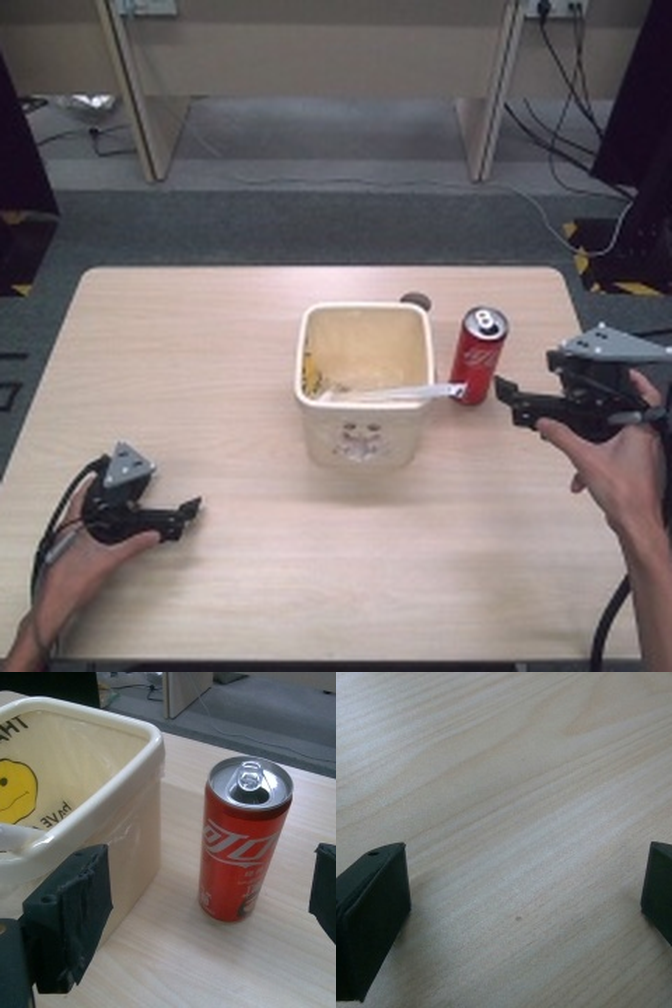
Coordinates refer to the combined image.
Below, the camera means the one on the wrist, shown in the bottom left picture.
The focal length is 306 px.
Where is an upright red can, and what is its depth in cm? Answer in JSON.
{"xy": [245, 840], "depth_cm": 19.7}
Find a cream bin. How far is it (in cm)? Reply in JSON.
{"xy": [97, 756], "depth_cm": 28.6}
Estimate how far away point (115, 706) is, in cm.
192.3
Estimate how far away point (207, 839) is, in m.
0.218
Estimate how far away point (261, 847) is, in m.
0.204
